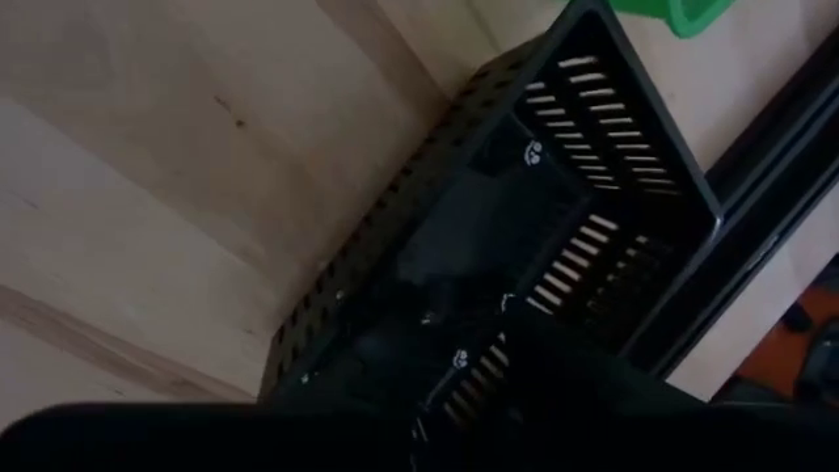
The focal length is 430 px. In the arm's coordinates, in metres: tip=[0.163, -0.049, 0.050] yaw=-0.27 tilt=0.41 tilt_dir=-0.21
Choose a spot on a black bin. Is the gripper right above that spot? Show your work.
Black bin: pixel (551, 197)
Spot straight below the gripper: (388, 239)
Offset right in the picture ≈ 0.071 m
Offset up in the picture ≈ 0.011 m
Picture right, in the arm's axes = (cos(yaw), sin(yaw)) = (cos(-0.27), sin(-0.27)) = (0.964, -0.267)
Picture up, in the arm's axes = (-sin(yaw), cos(yaw)) = (0.267, 0.964)
Move = offset right × picture right + offset up × picture up = 0.071 × (0.964, -0.267) + 0.011 × (0.267, 0.964) = (0.071, -0.008) m
Target = tip + move = (0.163, -0.049) + (0.071, -0.008) = (0.234, -0.057) m
Distance to move = √(0.071² + (-0.008)²) = 0.071 m
Lined up (within 0.02 m)? 0.071 ≥ 0.02, so no
